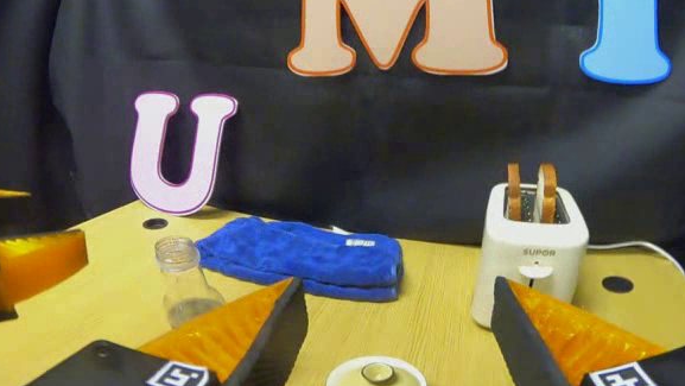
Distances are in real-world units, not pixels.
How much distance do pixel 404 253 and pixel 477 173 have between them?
0.692 ft

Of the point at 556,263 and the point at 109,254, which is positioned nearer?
the point at 556,263

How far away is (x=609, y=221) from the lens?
22.18 inches

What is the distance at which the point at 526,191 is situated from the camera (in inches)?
19.83

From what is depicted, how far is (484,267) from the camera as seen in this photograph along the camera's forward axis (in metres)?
0.436

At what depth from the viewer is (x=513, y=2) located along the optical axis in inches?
19.62

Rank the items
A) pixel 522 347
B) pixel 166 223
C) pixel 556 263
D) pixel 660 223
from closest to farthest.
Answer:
pixel 522 347 < pixel 556 263 < pixel 660 223 < pixel 166 223

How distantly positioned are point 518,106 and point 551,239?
306 millimetres

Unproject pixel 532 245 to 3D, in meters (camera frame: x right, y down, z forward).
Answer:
(0.203, 0.072, 0.379)

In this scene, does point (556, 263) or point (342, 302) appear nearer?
point (556, 263)

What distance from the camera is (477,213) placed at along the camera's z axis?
0.673 meters

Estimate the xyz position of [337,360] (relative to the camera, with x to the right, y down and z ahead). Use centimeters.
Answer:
(-1.4, 23.0, 42.2)

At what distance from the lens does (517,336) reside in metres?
0.115

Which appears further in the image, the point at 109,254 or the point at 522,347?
the point at 109,254

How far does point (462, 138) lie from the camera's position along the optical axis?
2.065 ft

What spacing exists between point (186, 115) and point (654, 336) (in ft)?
3.105

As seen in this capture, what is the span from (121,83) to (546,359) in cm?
90.0

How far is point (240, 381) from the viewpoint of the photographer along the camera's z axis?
0.088 meters

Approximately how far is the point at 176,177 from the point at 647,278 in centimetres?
95.9

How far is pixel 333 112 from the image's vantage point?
2.240ft

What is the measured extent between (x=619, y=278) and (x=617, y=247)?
12.1cm

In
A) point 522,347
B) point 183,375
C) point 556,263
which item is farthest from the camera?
point 556,263

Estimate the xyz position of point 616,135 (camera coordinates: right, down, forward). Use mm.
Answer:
(450, -89, 507)
